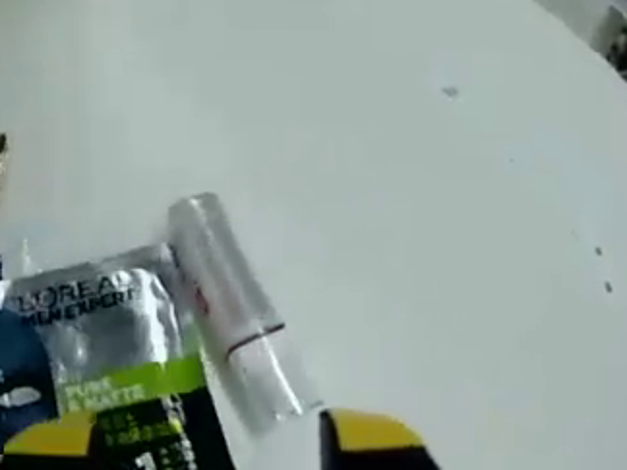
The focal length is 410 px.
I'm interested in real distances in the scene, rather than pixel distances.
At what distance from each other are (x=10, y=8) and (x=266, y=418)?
48.2 centimetres

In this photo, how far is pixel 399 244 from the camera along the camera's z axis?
0.813 ft

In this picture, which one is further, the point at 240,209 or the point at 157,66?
the point at 157,66

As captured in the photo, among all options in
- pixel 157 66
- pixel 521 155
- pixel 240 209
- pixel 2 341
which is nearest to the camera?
pixel 2 341

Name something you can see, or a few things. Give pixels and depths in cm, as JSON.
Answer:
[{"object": "sachet", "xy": [115, 393], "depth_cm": 16.1}, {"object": "tube", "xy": [231, 281], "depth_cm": 18.1}]

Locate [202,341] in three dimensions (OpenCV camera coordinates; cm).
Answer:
(-5.2, 5.1, 18.5)

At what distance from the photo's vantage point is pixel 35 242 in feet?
0.627

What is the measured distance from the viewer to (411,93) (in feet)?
1.095

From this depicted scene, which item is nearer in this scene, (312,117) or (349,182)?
(349,182)

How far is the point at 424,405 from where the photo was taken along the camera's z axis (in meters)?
0.200

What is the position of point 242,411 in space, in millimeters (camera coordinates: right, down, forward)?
(-30, 83, 178)

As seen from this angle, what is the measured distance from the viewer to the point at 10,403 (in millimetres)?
144

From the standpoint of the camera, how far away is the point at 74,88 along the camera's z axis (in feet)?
0.851

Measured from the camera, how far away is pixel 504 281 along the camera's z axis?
0.833ft

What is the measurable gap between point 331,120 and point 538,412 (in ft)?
0.809

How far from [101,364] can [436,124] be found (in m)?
0.295

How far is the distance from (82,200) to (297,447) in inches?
7.25

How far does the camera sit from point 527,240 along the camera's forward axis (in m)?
0.279
